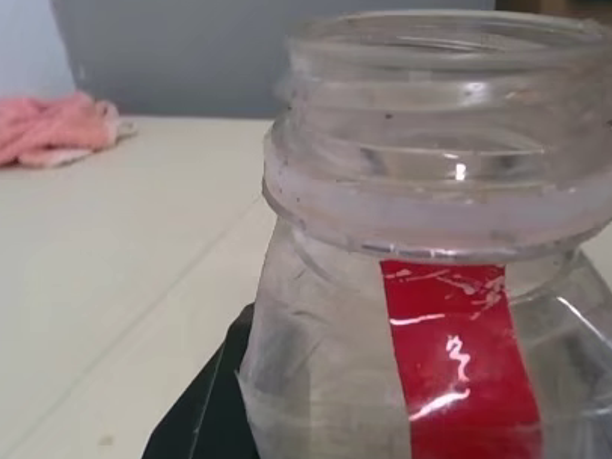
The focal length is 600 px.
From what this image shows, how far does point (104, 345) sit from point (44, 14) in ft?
2.074

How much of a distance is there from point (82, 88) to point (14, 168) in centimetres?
26.4

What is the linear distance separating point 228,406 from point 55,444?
246 millimetres

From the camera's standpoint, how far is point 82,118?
66.3 centimetres

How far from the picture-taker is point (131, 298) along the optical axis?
0.380 m

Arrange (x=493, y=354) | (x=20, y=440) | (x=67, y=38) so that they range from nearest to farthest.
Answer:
1. (x=493, y=354)
2. (x=20, y=440)
3. (x=67, y=38)

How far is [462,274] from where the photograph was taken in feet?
0.200

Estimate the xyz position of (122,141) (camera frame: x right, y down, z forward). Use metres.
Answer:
(-0.202, -0.098, 0.688)

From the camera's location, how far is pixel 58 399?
30.2 centimetres

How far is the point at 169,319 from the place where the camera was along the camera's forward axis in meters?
0.354

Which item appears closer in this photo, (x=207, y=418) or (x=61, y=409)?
(x=207, y=418)

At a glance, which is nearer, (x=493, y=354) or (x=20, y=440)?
(x=493, y=354)

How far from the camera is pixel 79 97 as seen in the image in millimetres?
700

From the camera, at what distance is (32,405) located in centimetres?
30.2

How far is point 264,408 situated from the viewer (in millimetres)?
63

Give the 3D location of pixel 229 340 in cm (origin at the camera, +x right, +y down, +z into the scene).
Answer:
(-0.9, 1.4, 7.5)

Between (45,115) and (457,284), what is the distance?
0.672 metres
